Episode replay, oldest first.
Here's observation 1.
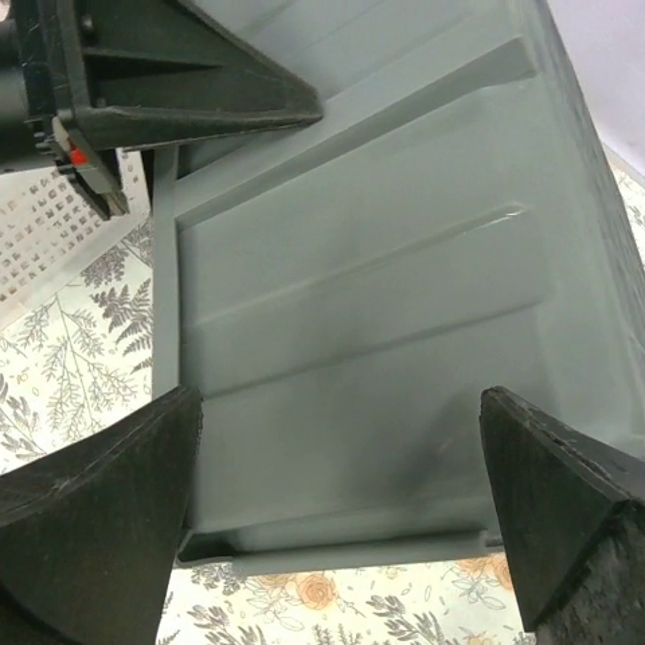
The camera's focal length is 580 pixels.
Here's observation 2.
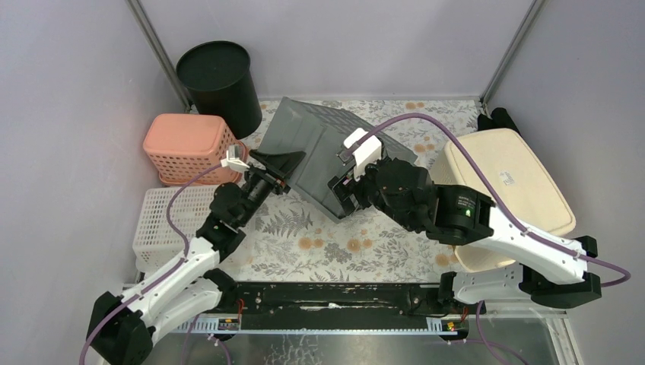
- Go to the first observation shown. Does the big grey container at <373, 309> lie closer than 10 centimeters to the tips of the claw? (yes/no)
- Yes.
